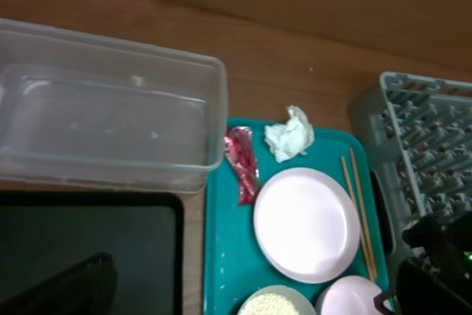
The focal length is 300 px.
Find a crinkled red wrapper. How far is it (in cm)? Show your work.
Location: (240, 154)
Edges: (236, 127), (248, 204)
Apparent size = √((248 - 236)² + (204 - 127)²) = 78 px
Real size ≈ 13.0 cm
Distance from the camera = focal length · real size / apparent size = 300 · 13.0 / 78 = 50.0 cm
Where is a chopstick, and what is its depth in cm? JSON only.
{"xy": [367, 245], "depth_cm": 51.2}
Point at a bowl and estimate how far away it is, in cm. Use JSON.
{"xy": [344, 304], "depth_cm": 45.1}
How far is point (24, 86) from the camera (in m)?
0.45
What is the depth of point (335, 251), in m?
0.49
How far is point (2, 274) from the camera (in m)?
0.36
